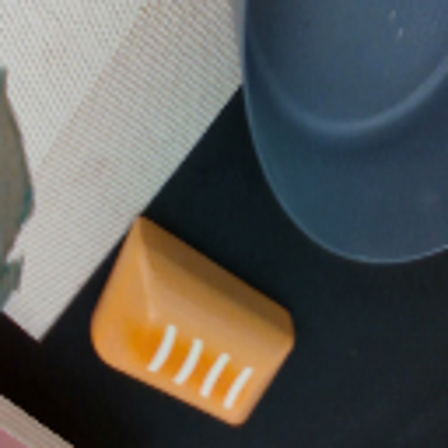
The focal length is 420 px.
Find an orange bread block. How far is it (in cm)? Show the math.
Position in the image: (169, 316)
Opposite edges: (110, 282), (271, 374)
Size in the image = sqrt((271 - 110)^2 + (374 - 282)^2) = 185 px
Actual size: about 8.0 cm
Depth = focal length * actual size / size in the image = 420 * 8.0 / 185 = 18.2 cm
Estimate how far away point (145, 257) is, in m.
0.18
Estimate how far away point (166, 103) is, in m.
0.17
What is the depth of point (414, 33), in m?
0.15
